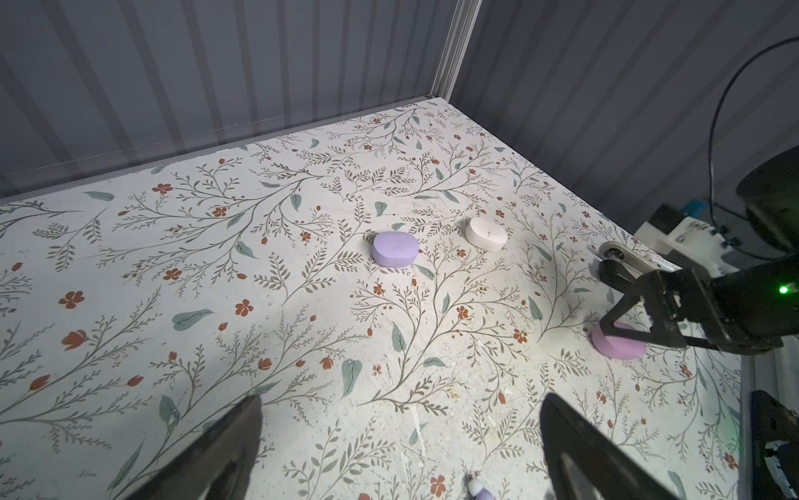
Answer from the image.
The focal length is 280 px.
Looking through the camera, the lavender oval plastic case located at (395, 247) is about 34.9 centimetres away.
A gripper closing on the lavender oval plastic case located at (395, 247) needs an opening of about 5.9 centimetres.
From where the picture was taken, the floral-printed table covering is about 29.0 centimetres away.
